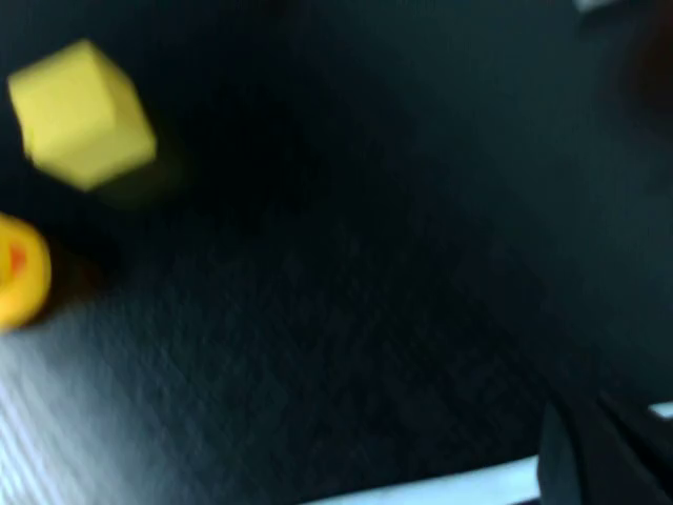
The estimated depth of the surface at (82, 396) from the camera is 24 cm.
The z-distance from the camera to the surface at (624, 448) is 9 cm.
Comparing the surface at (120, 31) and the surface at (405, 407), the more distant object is the surface at (120, 31).
